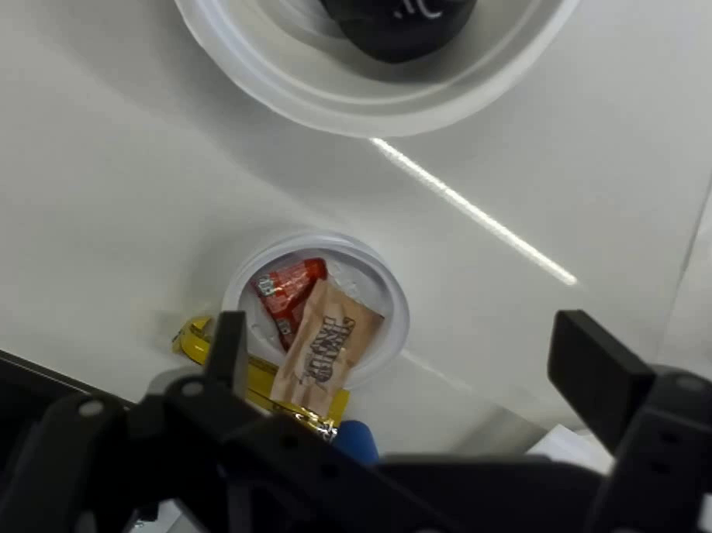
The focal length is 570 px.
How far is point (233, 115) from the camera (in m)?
0.251
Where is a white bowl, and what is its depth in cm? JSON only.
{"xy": [262, 28], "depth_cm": 21.4}
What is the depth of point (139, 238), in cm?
26.9
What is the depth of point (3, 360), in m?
0.280
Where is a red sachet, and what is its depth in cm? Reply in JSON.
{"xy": [282, 287], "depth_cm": 26.9}
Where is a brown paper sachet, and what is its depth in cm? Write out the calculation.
Position in the image: (338, 326)
Edge pixels: (297, 404), (351, 298)
Span in the image = sqrt((351 - 297)^2 + (404 - 298)^2) = 119 px
True span: about 5.9 cm
Distance from the camera = focal length * true span / span in the image = 570 * 5.9 / 119 = 28.3 cm
